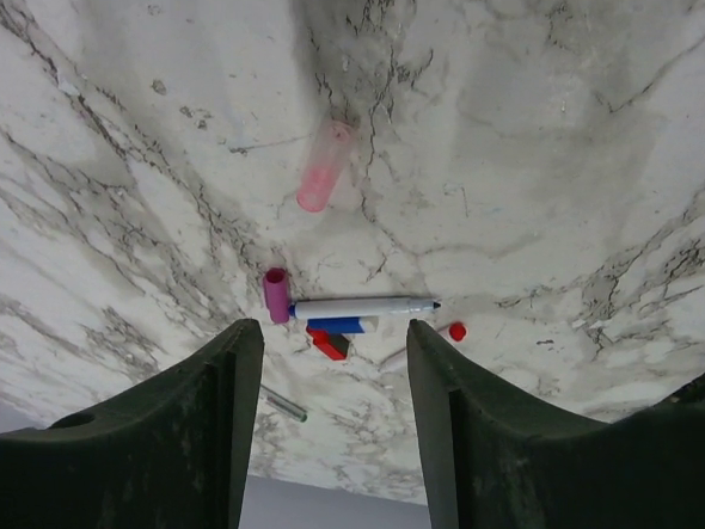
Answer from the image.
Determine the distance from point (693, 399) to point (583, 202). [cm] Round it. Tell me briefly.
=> The real-world distance between point (693, 399) and point (583, 202) is approximately 20 cm.
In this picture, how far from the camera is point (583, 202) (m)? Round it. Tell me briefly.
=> Point (583, 202) has a depth from the camera of 0.18 m.
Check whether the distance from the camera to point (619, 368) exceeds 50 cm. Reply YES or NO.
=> NO
